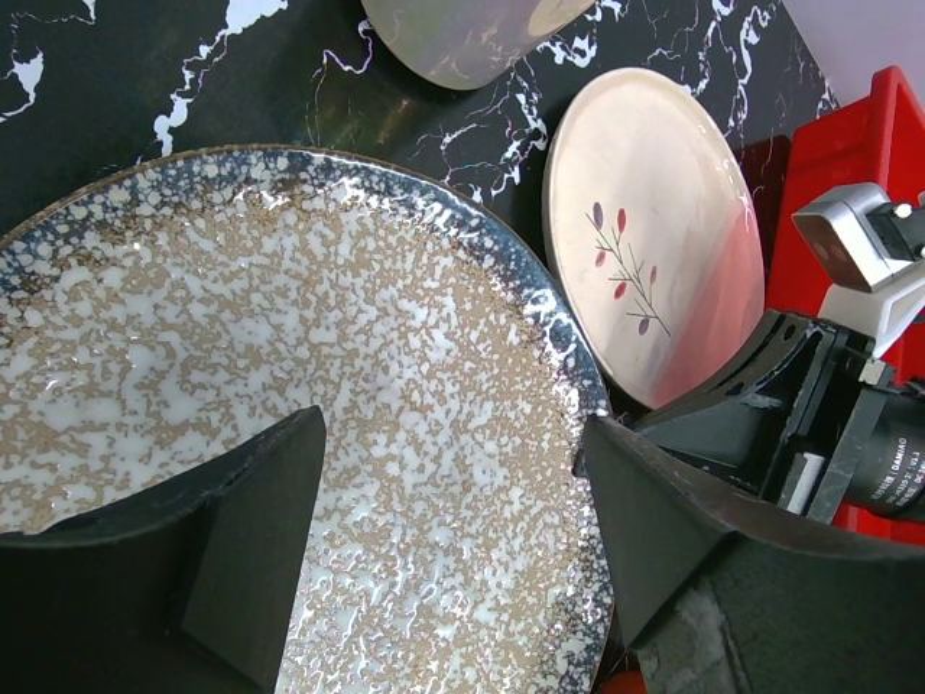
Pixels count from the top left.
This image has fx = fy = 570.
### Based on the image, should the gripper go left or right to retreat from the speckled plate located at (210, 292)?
Right

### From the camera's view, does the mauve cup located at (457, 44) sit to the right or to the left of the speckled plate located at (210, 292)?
Right

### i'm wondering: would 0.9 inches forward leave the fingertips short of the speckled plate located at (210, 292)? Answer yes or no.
Yes

